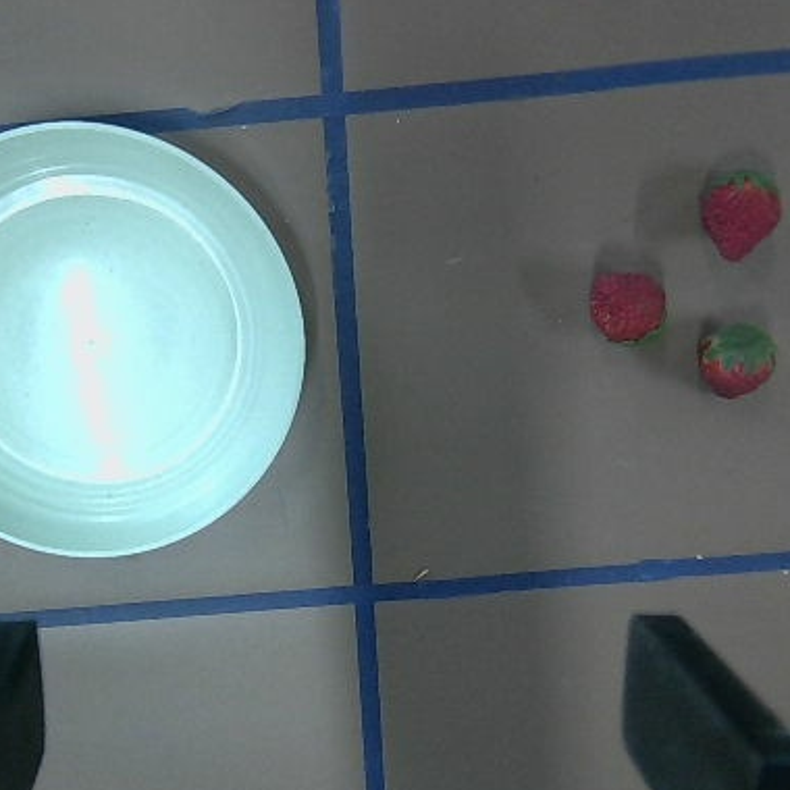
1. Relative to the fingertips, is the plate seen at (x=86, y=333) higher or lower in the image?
Higher
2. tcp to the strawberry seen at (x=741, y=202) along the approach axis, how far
Roughly 10.9 inches
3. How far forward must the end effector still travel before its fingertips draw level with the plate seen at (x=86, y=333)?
Roughly 11.6 inches
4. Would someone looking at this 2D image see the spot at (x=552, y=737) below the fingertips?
Yes
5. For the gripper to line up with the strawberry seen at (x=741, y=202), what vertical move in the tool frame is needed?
Up: 2.7 inches
